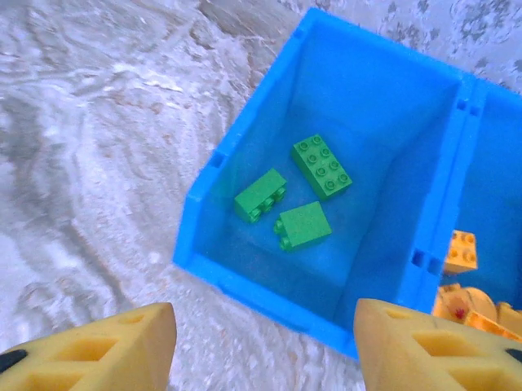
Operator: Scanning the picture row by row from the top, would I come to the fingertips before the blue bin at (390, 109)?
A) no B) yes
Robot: A)
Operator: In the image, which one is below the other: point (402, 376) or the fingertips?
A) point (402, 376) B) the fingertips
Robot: A)
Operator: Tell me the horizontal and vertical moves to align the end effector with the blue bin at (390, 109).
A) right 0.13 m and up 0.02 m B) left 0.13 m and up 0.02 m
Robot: A)
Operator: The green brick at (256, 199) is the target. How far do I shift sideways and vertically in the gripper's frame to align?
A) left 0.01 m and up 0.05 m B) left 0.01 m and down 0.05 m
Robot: B)
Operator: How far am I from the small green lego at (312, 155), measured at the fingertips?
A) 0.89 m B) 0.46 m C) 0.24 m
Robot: C)
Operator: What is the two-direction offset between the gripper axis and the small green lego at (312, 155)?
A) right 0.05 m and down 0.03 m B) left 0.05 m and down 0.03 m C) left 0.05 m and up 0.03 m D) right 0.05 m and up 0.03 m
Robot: A)
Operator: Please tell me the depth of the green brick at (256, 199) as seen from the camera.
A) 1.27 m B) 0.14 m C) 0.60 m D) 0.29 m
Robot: D)
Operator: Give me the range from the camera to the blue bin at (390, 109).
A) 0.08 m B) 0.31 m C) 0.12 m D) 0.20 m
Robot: B)
